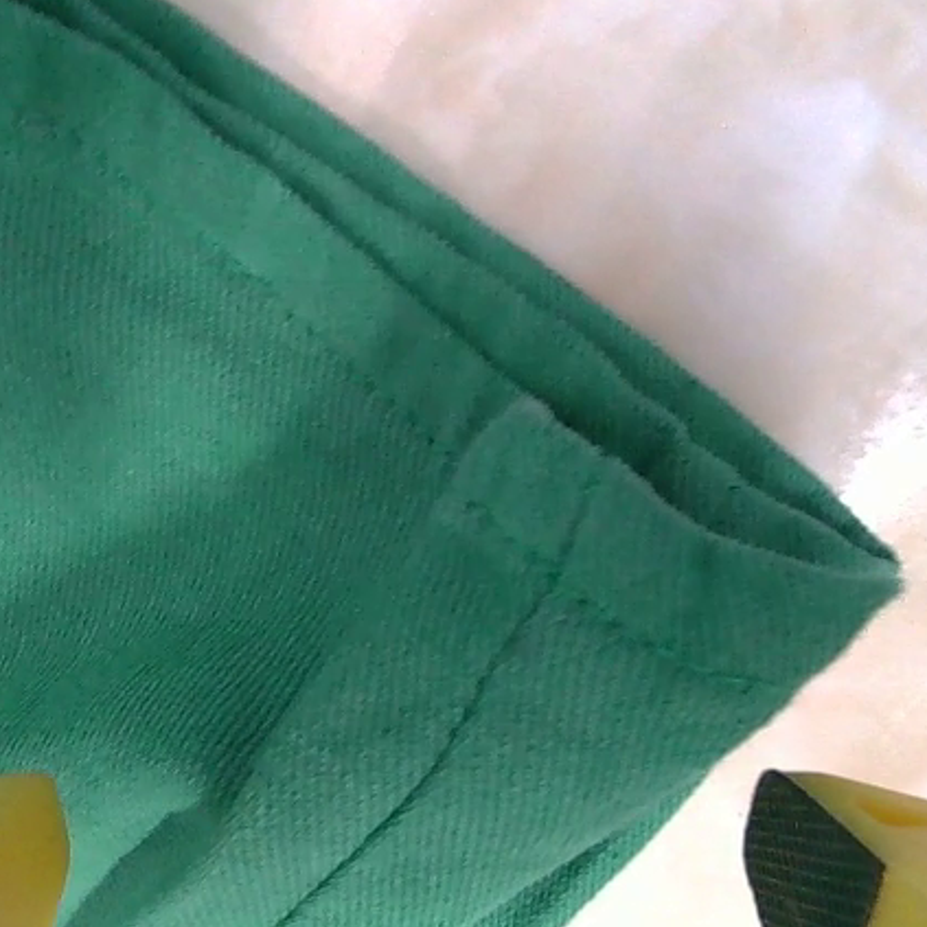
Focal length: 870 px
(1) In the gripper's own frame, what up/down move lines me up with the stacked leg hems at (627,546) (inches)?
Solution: Up 0.9 in.
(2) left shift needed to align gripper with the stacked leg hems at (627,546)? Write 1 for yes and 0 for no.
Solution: 0
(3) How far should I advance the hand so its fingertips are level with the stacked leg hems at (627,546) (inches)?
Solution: Roughly 0.7 in.
